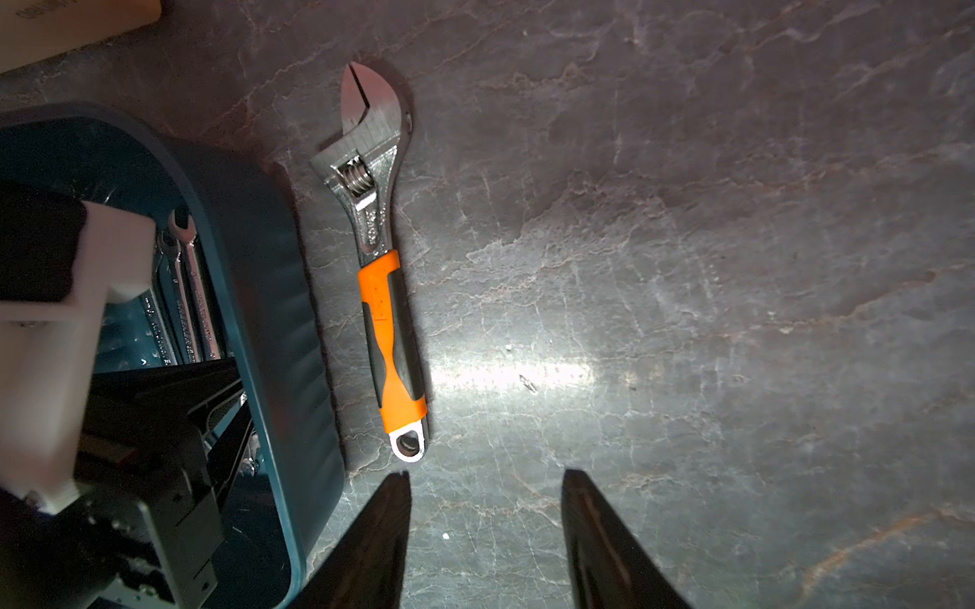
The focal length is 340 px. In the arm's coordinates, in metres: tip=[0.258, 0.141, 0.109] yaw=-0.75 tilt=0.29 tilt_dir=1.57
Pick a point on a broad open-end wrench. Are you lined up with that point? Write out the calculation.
Broad open-end wrench: at (357, 166)
Going straight down, the gripper lands at: (519, 349)
Offset right in the picture ≈ -0.082 m
Offset up in the picture ≈ 0.090 m
Picture right, in the arm's axes = (cos(yaw), sin(yaw)) = (cos(-0.75), sin(-0.75)) = (0.732, -0.682)
Picture up, in the arm's axes = (-sin(yaw), cos(yaw)) = (0.682, 0.732)
Move = offset right · picture right + offset up · picture up = -0.082 · (0.732, -0.682) + 0.090 · (0.682, 0.732) = (0.001, 0.122) m
Goal = tip + move = (0.258, 0.141) + (0.001, 0.122) = (0.259, 0.263) m
Length of the move = √(0.001² + 0.122²) = 0.122 m
Lined up (within 0.02 m)? 0.122 ≥ 0.02, so no
